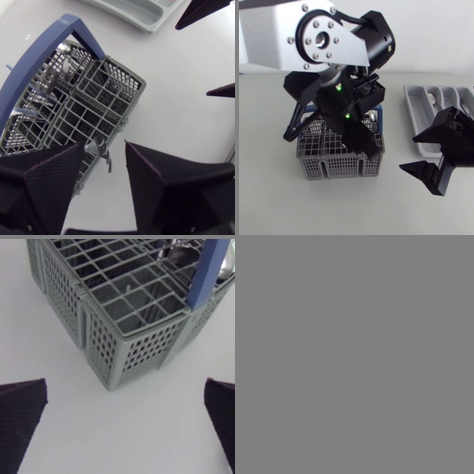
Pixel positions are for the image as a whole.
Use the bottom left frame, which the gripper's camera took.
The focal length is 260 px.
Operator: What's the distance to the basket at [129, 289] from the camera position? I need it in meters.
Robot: 0.201 m
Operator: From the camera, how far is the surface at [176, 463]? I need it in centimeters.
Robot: 25.3 cm
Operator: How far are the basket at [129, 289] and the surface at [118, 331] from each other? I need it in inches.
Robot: 1.6 in
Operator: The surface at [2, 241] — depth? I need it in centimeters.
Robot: 37.9 cm
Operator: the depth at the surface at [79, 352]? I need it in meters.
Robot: 0.302 m
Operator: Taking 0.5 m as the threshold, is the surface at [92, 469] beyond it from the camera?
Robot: no
